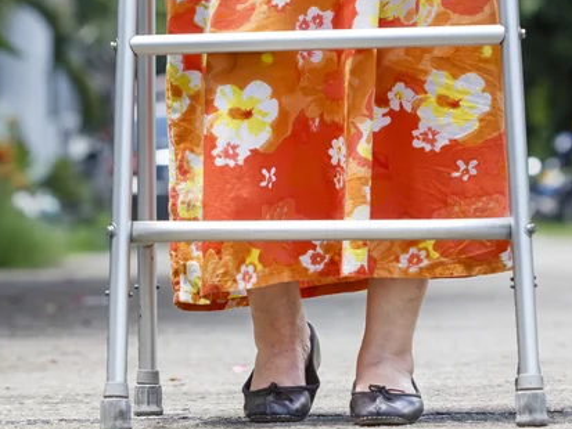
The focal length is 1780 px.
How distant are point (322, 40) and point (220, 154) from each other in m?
0.33

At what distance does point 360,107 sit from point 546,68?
993 inches

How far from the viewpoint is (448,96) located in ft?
10.7

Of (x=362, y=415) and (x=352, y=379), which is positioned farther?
(x=352, y=379)

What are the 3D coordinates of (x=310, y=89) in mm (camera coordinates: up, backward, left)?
(229, -3255, -46)

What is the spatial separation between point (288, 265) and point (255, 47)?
42 centimetres

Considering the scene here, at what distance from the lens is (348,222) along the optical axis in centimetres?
302

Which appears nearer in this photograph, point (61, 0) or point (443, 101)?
point (443, 101)

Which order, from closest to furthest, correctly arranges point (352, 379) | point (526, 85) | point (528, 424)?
point (528, 424) → point (352, 379) → point (526, 85)

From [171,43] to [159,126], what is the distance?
1218 cm

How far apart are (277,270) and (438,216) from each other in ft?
1.04

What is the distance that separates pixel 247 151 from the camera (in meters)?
3.22

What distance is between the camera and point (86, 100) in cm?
1523

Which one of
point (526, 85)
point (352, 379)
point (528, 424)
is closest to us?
point (528, 424)

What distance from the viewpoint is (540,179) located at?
30.2 m

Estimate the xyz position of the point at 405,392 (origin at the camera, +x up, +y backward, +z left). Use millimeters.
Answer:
(-322, -3208, -215)

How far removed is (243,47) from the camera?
3052 mm

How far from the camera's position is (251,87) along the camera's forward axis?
3230mm

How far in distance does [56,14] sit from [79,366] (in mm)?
9943

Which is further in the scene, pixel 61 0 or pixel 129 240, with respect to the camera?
pixel 61 0

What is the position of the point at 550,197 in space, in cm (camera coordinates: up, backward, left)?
(28, -2889, -430)

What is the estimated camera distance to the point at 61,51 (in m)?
14.9

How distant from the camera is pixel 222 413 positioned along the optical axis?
3.49 m
